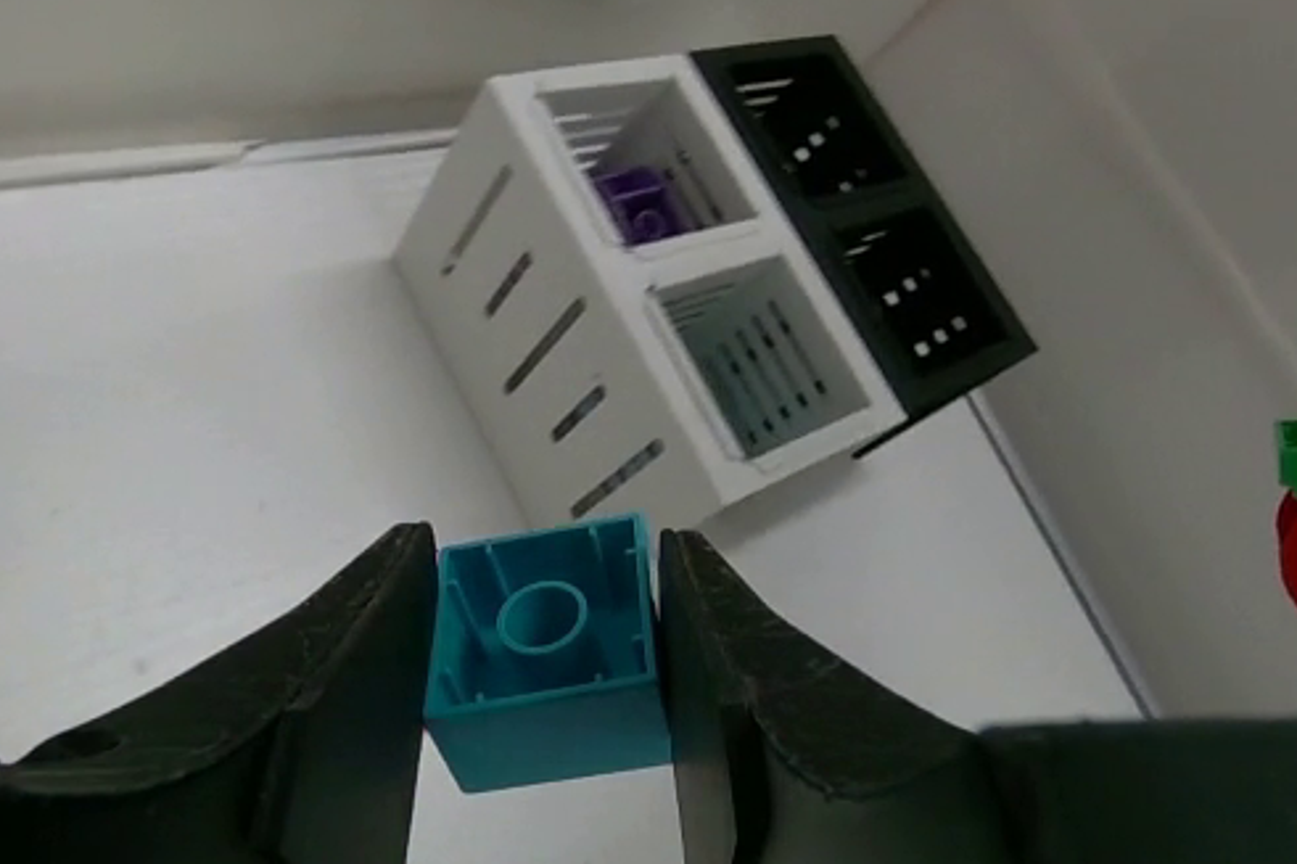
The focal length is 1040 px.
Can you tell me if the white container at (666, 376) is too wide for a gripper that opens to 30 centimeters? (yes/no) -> no
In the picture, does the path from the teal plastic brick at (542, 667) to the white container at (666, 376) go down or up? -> up
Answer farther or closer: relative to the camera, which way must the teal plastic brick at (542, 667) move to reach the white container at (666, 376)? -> farther
